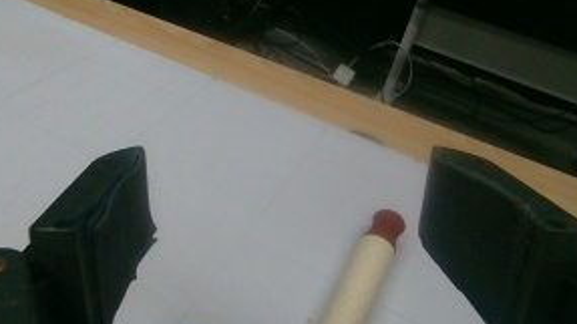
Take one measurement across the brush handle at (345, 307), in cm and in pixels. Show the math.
Real span ≈ 1.9 cm
Endpoints: (332, 301), (365, 316)
Span in pixels = √((365 − 332)² + (316 − 301)²) = 36 px
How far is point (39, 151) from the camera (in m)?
0.320
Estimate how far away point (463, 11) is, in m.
1.398
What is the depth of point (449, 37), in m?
1.460
